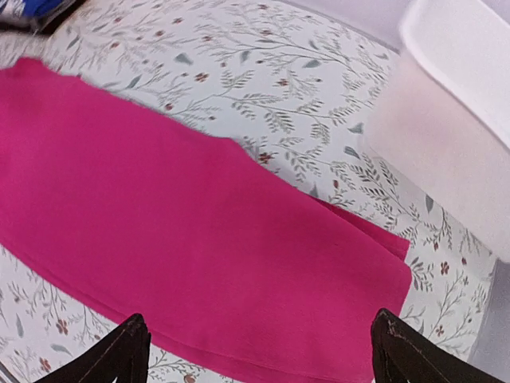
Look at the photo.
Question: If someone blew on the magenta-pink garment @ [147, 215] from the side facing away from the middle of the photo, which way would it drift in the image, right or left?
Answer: Right

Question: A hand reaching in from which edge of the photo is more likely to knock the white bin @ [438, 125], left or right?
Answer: Right

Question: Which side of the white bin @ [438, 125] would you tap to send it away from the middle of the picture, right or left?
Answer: Left

